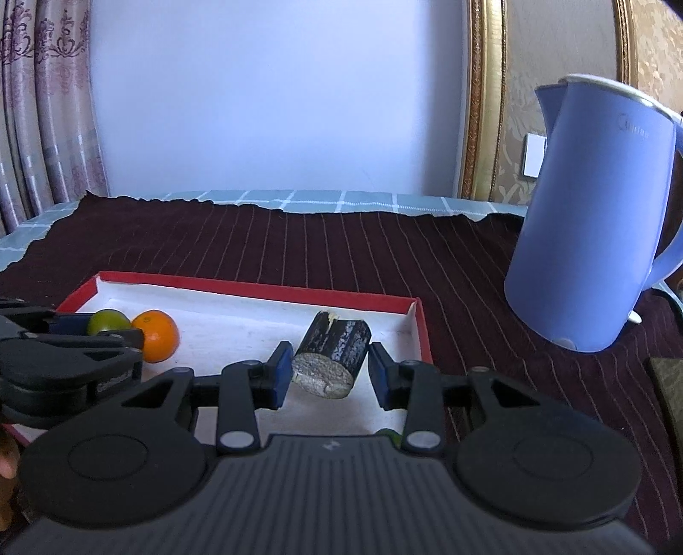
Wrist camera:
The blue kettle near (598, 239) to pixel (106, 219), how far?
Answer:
27.2 in.
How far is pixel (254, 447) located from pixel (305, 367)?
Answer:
2.9 in.
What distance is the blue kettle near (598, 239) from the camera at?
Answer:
7.1 in.
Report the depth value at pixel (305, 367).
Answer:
5.1 in.
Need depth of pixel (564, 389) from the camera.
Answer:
7.2 in.
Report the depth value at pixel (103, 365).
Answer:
4.1 in.
